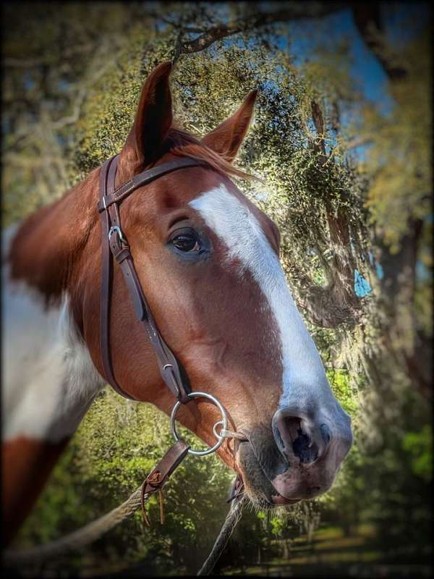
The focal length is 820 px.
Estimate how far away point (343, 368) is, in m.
1.285
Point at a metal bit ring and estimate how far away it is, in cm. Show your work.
Position in the image: (220, 422)
Endpoints: (192, 392), (210, 454)
Apparent span = √((210 − 192)² + (454 − 392)²) = 65 px
Physical span ≈ 8.0 cm
Distance = focal length × physical span ÷ apparent span = 820 × 8.0 ÷ 65 = 100.9 cm
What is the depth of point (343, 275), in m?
1.306
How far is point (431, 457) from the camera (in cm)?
128.8
